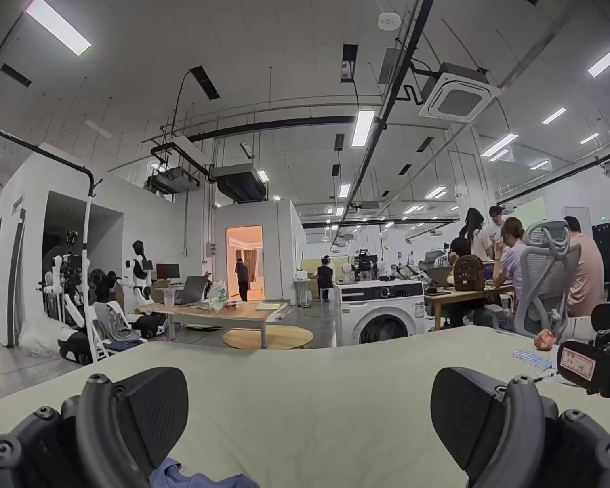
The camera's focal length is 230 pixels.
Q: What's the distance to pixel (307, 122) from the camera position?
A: 12.6 feet
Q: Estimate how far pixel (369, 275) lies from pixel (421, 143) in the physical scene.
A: 21.3 feet
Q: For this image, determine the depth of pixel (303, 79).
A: 14.3 feet
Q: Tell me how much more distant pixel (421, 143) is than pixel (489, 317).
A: 18.2 feet
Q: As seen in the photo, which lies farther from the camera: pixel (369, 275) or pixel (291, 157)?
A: Pixel (291, 157)
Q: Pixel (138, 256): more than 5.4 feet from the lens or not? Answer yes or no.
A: Yes
